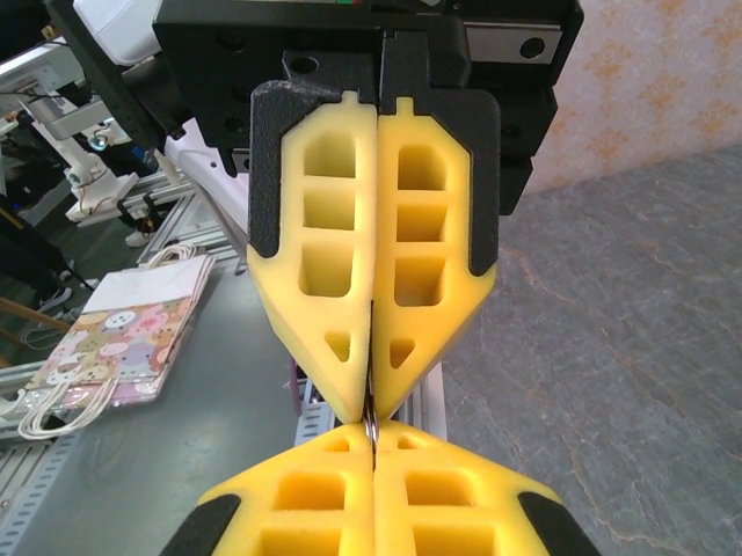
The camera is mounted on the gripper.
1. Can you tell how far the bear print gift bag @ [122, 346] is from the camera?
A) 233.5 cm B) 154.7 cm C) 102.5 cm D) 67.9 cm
D
